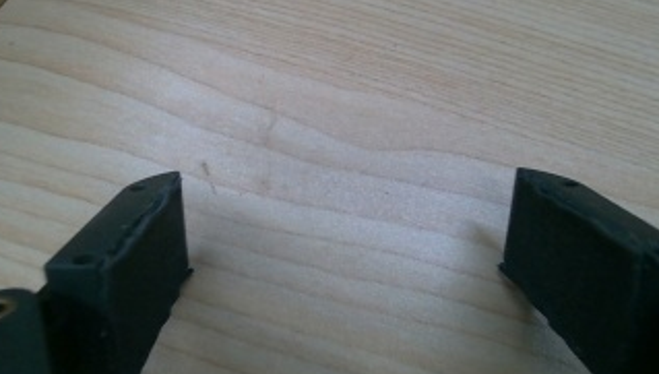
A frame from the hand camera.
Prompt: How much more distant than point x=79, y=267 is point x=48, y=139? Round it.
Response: ~0.06 m

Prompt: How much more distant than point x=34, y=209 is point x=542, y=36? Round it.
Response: ~0.03 m

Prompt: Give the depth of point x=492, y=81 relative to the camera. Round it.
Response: ~0.13 m

